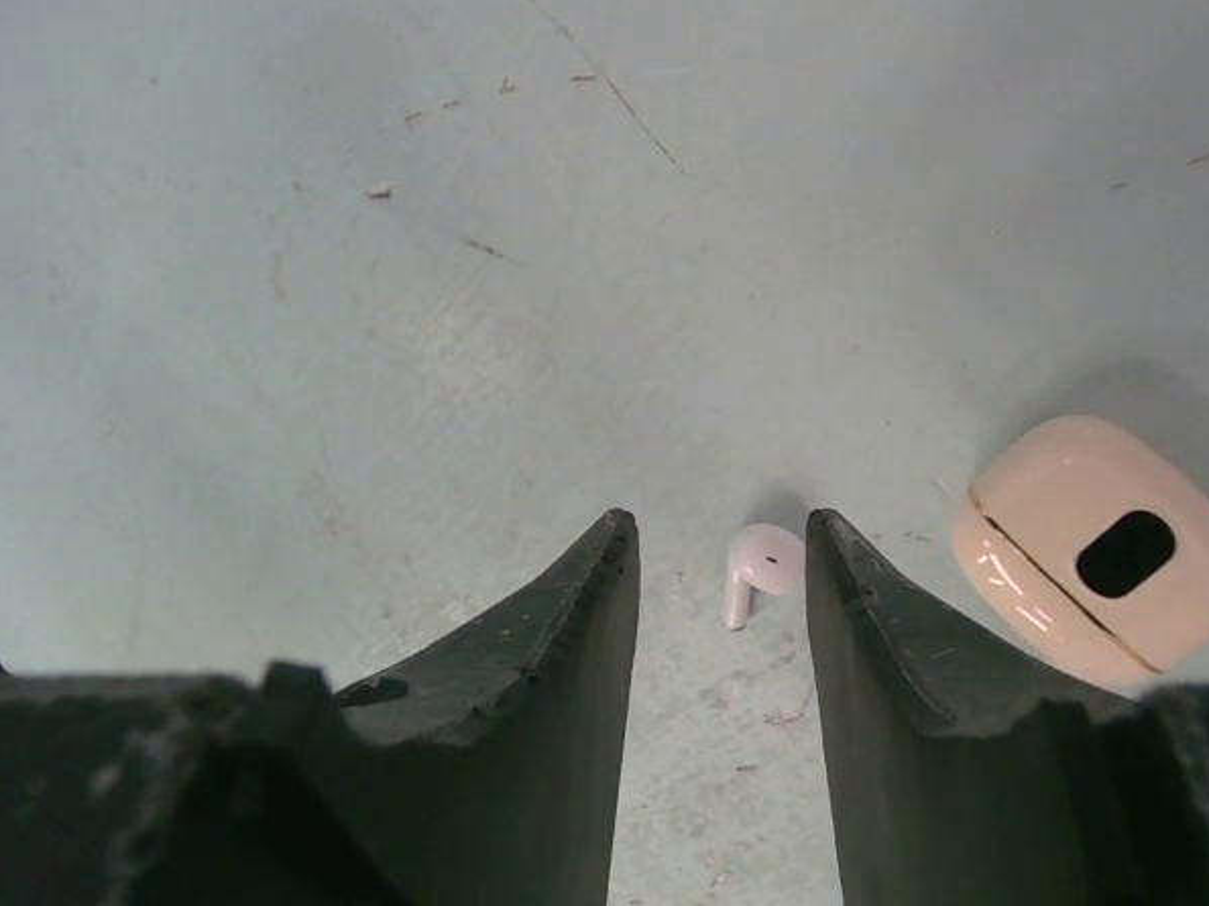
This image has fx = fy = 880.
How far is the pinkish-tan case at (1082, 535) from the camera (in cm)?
16.7
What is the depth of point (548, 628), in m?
0.093
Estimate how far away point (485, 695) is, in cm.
7.3
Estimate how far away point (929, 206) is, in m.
0.182
